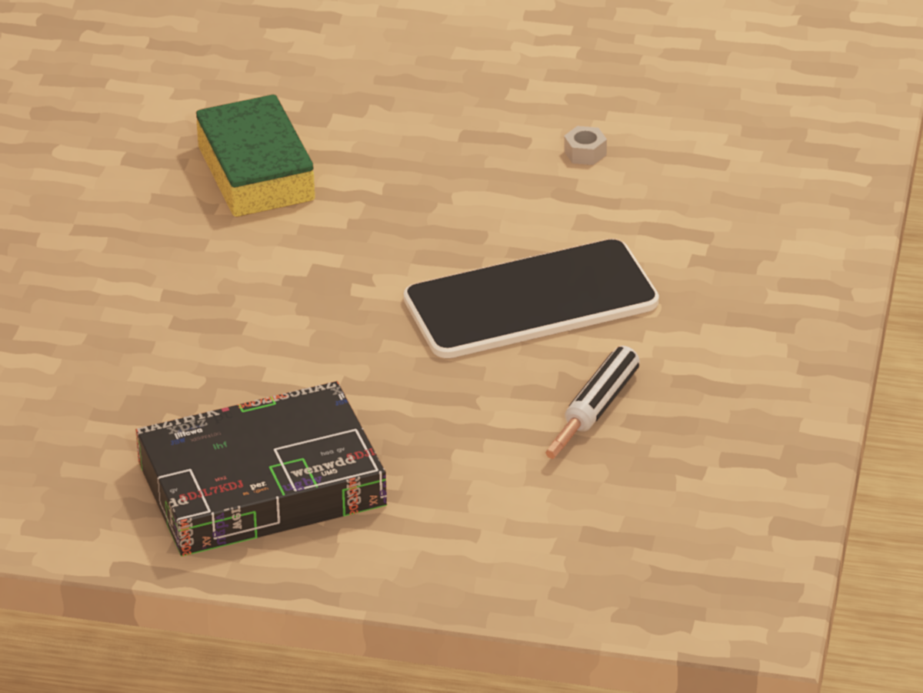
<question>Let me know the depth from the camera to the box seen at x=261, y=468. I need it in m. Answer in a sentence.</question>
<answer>The distance from the camera to the box seen at x=261, y=468 comes out to 2.26 m.</answer>
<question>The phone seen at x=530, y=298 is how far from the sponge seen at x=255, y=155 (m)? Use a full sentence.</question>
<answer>Measured point to point, the sponge seen at x=255, y=155 and the phone seen at x=530, y=298 are 0.23 m apart.</answer>
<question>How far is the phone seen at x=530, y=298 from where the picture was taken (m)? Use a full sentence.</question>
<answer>The distance between the lens and the phone seen at x=530, y=298 is 2.42 m.</answer>
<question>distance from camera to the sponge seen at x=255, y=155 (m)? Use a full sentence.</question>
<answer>In camera coordinates, the sponge seen at x=255, y=155 has a depth of 2.51 m.</answer>
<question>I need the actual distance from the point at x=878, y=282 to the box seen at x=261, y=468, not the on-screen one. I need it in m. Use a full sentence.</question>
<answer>distance from the point at x=878, y=282 to the box seen at x=261, y=468 is roughly 0.45 m</answer>
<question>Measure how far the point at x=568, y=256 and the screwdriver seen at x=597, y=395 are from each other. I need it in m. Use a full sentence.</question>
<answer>distance from the point at x=568, y=256 to the screwdriver seen at x=597, y=395 is roughly 0.16 m</answer>
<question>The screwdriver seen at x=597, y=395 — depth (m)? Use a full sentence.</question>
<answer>The screwdriver seen at x=597, y=395 has a depth from the camera of 2.32 m.</answer>
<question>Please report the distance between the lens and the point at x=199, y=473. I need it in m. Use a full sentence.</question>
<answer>The range from the camera to the point at x=199, y=473 is 2.25 m.</answer>
